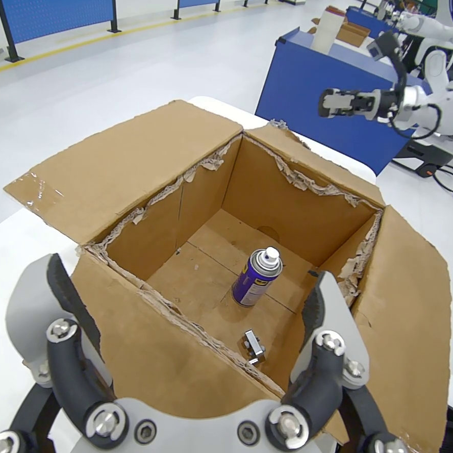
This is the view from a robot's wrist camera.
Estimate the spray can at (262, 269)'s real width, not how big it looks in the image. [m] Leave out the unit. 0.039
How far would I have to move to get from the spray can at (262, 269) to the cardboard box at (167, 200) in a straight line? [m] Leave out the unit. 0.144
